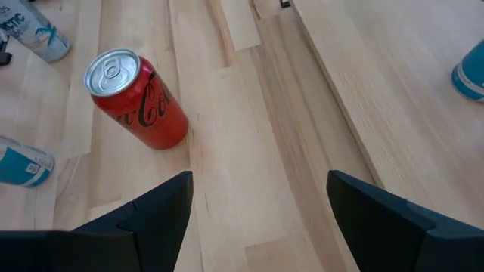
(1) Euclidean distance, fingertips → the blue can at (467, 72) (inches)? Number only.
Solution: 9.7
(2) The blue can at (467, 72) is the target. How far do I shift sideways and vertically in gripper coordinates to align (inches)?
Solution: right by 7.9, up by 1.3
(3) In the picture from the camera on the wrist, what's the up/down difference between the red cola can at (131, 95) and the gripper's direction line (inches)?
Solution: up by 0.5
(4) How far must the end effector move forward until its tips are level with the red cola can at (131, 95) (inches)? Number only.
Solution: 4.9
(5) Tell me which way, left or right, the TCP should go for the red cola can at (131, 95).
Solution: left
